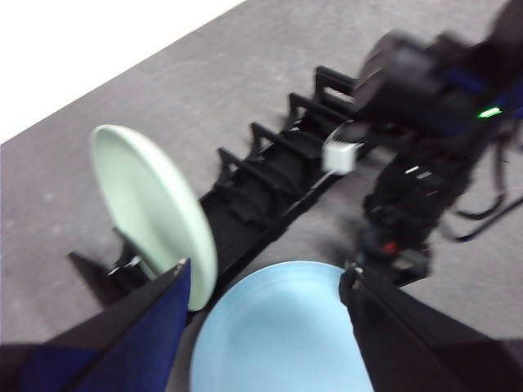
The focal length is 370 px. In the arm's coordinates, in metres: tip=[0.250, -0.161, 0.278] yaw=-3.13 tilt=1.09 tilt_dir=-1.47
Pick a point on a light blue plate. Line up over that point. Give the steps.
Light blue plate: at (278, 334)
Going straight down, the gripper lands: below the image
Error right in the image ≈ -0.038 m
Error up in the image ≈ 0.081 m
Image right, in the arm's axes = (cos(yaw), sin(yaw)) = (cos(-3.13), sin(-3.13)) = (-1.000, -0.012)
Image up, in the arm's axes = (-sin(yaw), cos(yaw)) = (0.012, -1.000)
Move = error right × image right + error up × image up = -0.038 × (-1.000, -0.012) + 0.081 × (0.012, -1.000) = (0.039, -0.081) m
Goal = tip + move = (0.250, -0.161) + (0.039, -0.081) = (0.289, -0.242) m
Length of the move = √(0.039² + (-0.081)²) = 0.090 m
Lined up already (within 0.02 m)? 0.090 ≥ 0.02, so no
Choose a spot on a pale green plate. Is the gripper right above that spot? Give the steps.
Pale green plate: at (151, 204)
Going straight down, the gripper lands: below the image
Error right in the image ≈ -0.158 m
Error up in the image ≈ 0.195 m
Image right, in the arm's axes = (cos(yaw), sin(yaw)) = (cos(-3.13), sin(-3.13)) = (-1.000, -0.012)
Image up, in the arm's axes = (-sin(yaw), cos(yaw)) = (0.012, -1.000)
Move = error right × image right + error up × image up = -0.158 × (-1.000, -0.012) + 0.195 × (0.012, -1.000) = (0.160, -0.193) m
Goal = tip + move = (0.250, -0.161) + (0.160, -0.193) = (0.410, -0.354) m
Length of the move = √(0.160² + (-0.193)²) = 0.251 m
Lined up (within 0.02 m)? 0.251 ≥ 0.02, so no
